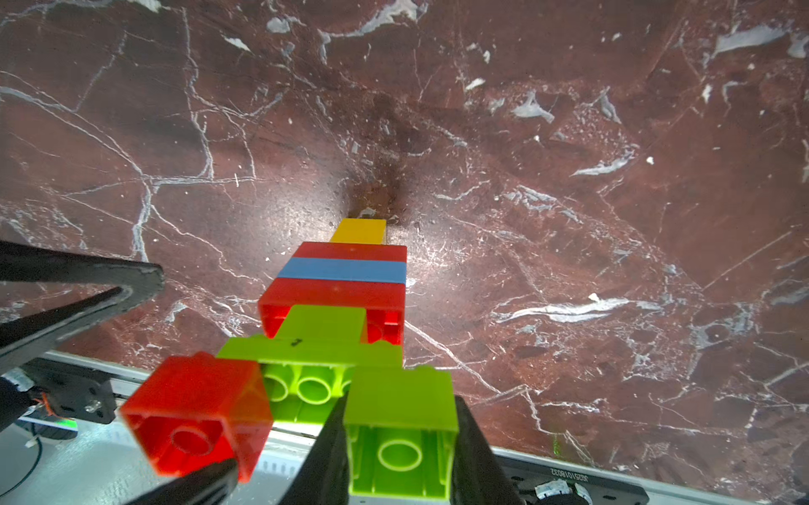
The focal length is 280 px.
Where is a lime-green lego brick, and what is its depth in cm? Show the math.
Pixel: (400, 418)
Opposite edges: (346, 433), (457, 433)
Size in the image = 457 - 346 = 111 px
Actual size ~ 3.1 cm
Distance = focal length * actual size / size in the image = 280 * 3.1 / 111 = 7.8 cm
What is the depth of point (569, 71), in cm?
16.6
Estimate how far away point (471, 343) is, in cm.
25.6
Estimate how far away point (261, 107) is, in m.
0.183
